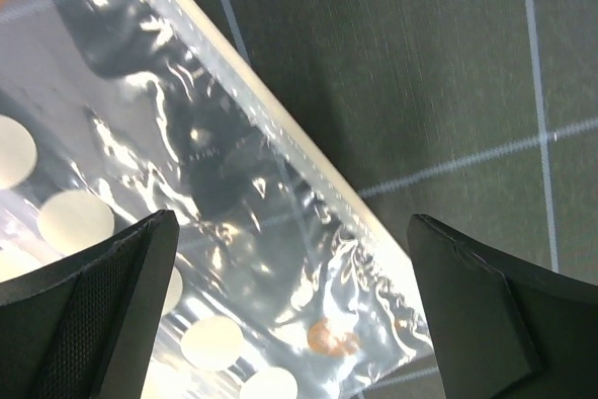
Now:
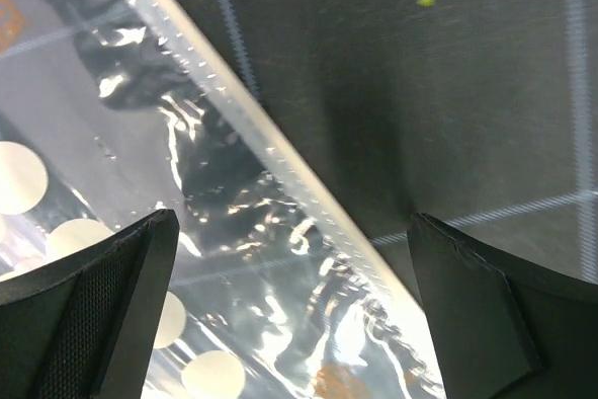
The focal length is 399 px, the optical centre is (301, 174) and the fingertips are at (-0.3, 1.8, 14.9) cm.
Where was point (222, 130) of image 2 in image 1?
[214, 92]
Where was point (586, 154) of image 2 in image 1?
[541, 101]
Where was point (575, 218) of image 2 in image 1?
[535, 160]
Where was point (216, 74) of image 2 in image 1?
[206, 38]
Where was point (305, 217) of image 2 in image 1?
[297, 174]
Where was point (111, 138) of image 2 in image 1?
[102, 105]
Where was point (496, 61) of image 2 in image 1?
[462, 17]
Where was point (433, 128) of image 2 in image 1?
[410, 81]
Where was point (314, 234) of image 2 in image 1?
[305, 190]
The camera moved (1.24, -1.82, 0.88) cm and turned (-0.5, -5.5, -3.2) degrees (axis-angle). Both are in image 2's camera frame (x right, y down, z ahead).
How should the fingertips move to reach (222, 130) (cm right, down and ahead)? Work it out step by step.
In image 1: (214, 92)
Lens distortion: small
Corrected for the turn = (214, 92) rotated by (0.5, 5.5, 3.2) degrees = (258, 86)
Parallax in y = 86 - 130 = -44 px
Pixels from centre = 86 - 174 = -88 px
Depth = (focal length × move down - pixels from centre × move ahead) / parallax = (399 × (-1.82) - (-88) × 0.88) / (-44) = (-726.18 - (-77.44)) / (-44) = -648.74 / (-44) = 14.7 cm
Right of the camera = (x - centre x) × depth / focal length = (222 - 301) × 14.7 / 399 = -2.9 cm
Down from the camera = (y - centre y) × depth / focal length = (130 - 174) × 14.7 / 399 = -1.6 cm
Offset = (right, down, depth) - fingertips = (-2.9, -1.6, 14.7) - (-0.3, 1.8, 14.9) = (-2.6, -3.4, -0.2) cm
Between the fingers? no
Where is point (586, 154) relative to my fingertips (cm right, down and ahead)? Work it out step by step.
In image 1: (541, 101)
Lens distortion: small
Corrected for the turn = (541, 101) rotated by (0.5, 5.5, 3.2) degrees = (601, 108)
Parallax in y = 108 - 154 = -46 px
Pixels from centre = 108 - 174 = -66 px
Depth = (focal length × move down - pixels from centre × move ahead) / parallax = (399 × (-1.82) - (-66) × 0.88) / (-46) = (-726.18 - (-58.08)) / (-46) = -668.1 / (-46) = 14.5 cm
Right of the camera = (x - centre x) × depth / focal length = (586 - 301) × 14.5 / 399 = 10.4 cm
Down from the camera = (y - centre y) × depth / focal length = (154 - 174) × 14.5 / 399 = -0.7 cm
Offset = (right, down, depth) - fingertips = (10.4, -0.7, 14.5) - (-0.3, 1.8, 14.9) = (10.7, -2.5, -0.4) cm
Between the fingers? no
